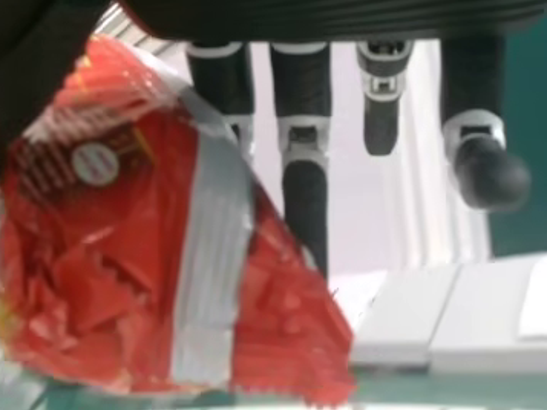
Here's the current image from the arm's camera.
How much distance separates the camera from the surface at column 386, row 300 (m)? Roughly 0.58 metres.
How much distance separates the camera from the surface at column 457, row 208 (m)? Roughly 0.57 metres.
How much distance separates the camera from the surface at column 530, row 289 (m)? Roughly 0.44 metres.
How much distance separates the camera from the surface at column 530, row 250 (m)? Roughly 0.51 metres.
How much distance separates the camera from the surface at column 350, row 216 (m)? Roughly 0.69 metres.
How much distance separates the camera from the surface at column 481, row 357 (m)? Roughly 0.43 metres.
